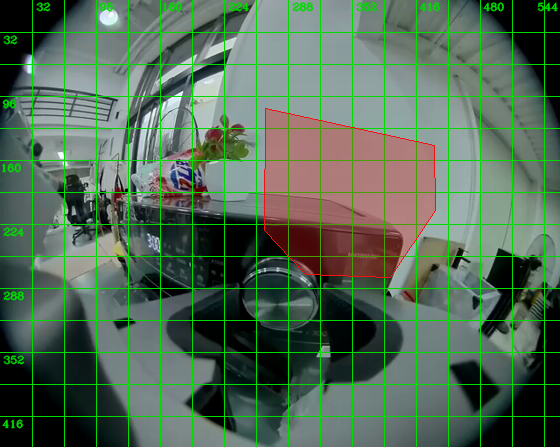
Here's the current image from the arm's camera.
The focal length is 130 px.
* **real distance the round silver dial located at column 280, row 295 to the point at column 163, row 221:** 16cm
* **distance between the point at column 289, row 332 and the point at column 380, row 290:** 10cm
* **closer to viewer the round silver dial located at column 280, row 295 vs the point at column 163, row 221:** the round silver dial located at column 280, row 295
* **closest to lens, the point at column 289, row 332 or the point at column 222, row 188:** the point at column 289, row 332
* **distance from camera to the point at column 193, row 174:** 29cm
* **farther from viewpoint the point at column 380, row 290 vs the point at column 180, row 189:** the point at column 180, row 189
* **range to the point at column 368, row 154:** 69cm
